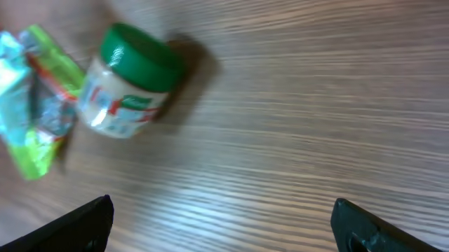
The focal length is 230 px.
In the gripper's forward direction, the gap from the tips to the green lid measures 3.9 in.
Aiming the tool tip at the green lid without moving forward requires 2.4 in left and 1.8 in up.
